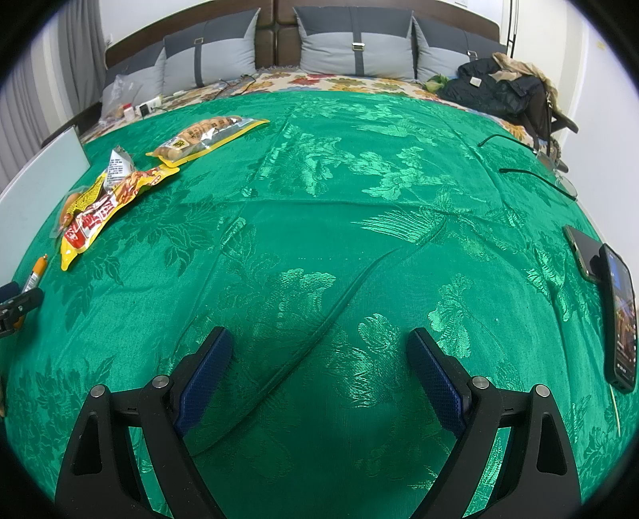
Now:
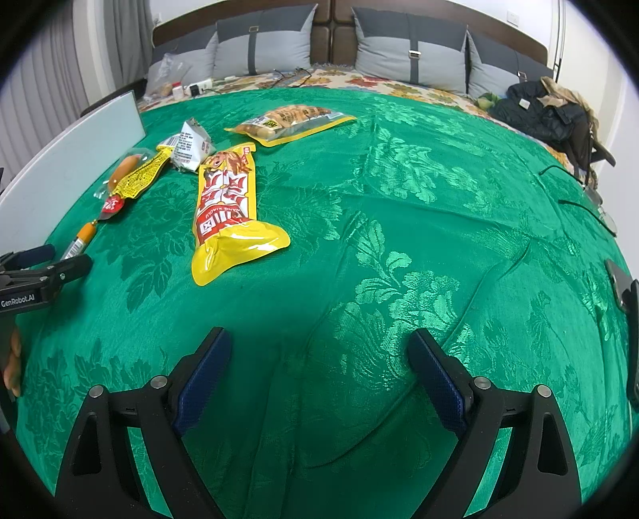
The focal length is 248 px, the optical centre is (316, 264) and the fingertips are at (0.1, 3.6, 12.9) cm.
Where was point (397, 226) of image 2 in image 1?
[275, 226]
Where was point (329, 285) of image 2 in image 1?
[197, 294]
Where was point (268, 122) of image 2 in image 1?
[178, 142]
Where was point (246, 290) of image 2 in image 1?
[137, 305]
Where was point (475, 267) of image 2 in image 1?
[361, 257]
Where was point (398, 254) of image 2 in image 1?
[268, 255]
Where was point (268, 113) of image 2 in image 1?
[182, 132]
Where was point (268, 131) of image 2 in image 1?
[175, 152]
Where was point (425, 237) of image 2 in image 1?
[303, 233]
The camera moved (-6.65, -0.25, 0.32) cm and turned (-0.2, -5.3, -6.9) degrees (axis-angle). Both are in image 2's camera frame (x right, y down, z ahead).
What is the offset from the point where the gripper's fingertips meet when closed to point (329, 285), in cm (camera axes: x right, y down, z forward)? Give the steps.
Match in image 1: (197, 294)
Lens distortion: too large to triangulate
Depth by eye ≈ 13.8 cm
Right of the camera = (x - centre x) · depth / focal length = (329 - 316) · 13.8 / 248 = 0.7 cm
Down from the camera = (y - centre y) · depth / focal length = (285 - 264) · 13.8 / 248 = 1.2 cm
Offset = (right, down, depth) - fingertips = (0.7, 1.2, 13.8) - (0.1, 3.6, 12.9) = (0.6, -2.4, 0.9) cm
Between the fingers? no
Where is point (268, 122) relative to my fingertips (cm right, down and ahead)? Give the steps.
Match in image 1: (178, 142)
Lens distortion: too large to triangulate
Depth by eye ≈ 23.8 cm
Right of the camera ≈ -5.3 cm
Down from the camera ≈ -15.8 cm
Offset = (right, down, depth) - fingertips = (-5.3, -15.8, 23.8) - (0.1, 3.6, 12.9) = (-5.4, -19.4, 10.9) cm
Between the fingers? no
